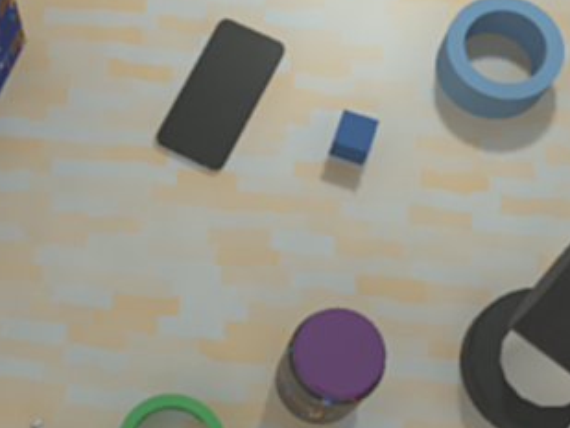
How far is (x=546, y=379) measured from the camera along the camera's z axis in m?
0.937

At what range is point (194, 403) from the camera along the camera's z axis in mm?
988

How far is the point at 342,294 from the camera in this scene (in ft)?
3.463

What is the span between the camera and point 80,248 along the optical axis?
3.426 ft

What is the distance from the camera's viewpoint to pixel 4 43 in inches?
40.89

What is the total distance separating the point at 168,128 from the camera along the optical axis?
1.081 metres

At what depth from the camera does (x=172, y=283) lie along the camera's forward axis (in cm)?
104.3

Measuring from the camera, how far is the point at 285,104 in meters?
1.108
